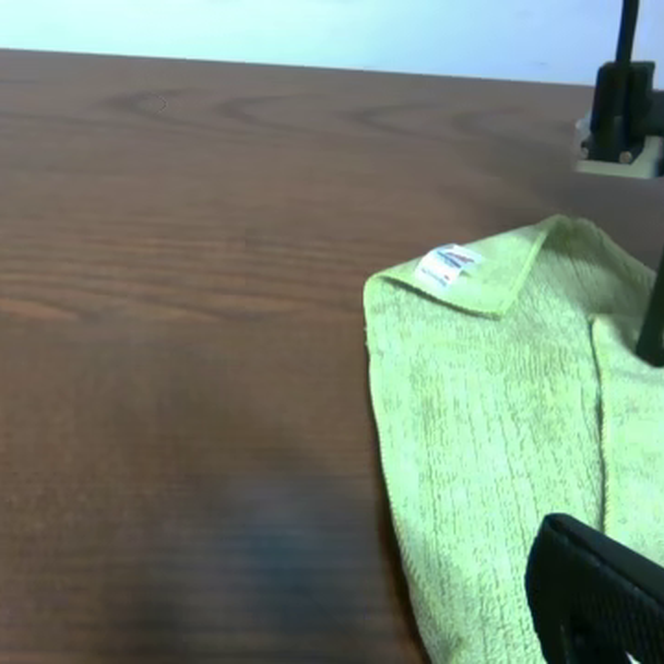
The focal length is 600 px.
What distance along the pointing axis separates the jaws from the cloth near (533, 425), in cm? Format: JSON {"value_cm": 17.3}
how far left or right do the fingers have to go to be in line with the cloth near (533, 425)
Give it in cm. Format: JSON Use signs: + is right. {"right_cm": 14.0}
